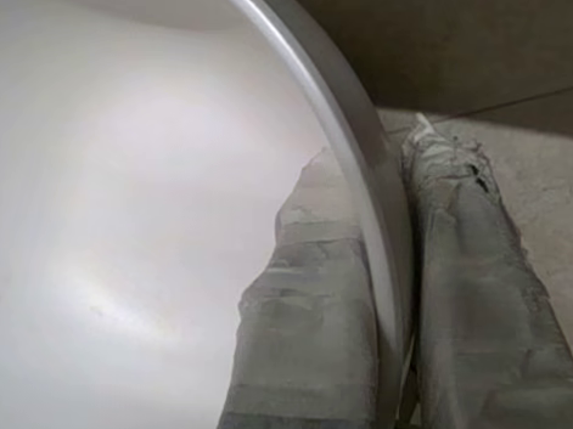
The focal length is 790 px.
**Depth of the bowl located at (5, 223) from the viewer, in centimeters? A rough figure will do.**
16 cm

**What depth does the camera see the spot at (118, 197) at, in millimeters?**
166 mm

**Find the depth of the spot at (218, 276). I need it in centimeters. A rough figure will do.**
16 cm

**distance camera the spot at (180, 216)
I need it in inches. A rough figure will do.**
6 in

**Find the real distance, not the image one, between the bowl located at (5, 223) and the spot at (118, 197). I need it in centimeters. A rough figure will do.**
2 cm

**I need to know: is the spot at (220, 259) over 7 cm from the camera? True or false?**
true

